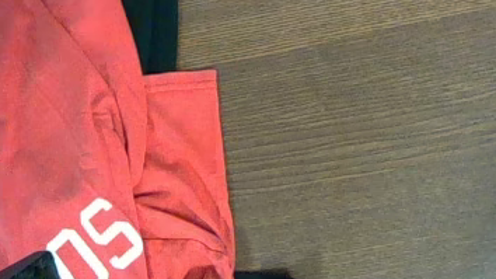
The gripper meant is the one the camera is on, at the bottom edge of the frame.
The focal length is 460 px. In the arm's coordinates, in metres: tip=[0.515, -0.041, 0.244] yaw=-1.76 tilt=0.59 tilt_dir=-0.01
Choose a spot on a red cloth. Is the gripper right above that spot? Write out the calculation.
Red cloth: pixel (41, 152)
Spot straight below the gripper: (320, 198)
Error right in the image ≈ -0.204 m
Error up in the image ≈ 0.031 m
Image right, in the arm's axes = (cos(yaw), sin(yaw)) = (cos(-1.76), sin(-1.76)) = (-0.188, -0.982)
Image up, in the arm's axes = (-sin(yaw), cos(yaw)) = (0.982, -0.188)
Move = error right · image right + error up · image up = -0.204 · (-0.188, -0.982) + 0.031 · (0.982, -0.188) = (0.069, 0.194) m
Target = tip + move = (0.515, -0.041) + (0.069, 0.194) = (0.584, 0.153) m
Length of the move = √(0.069² + 0.194²) = 0.206 m
Lined up (within 0.02 m)? 0.206 ≥ 0.02, so no
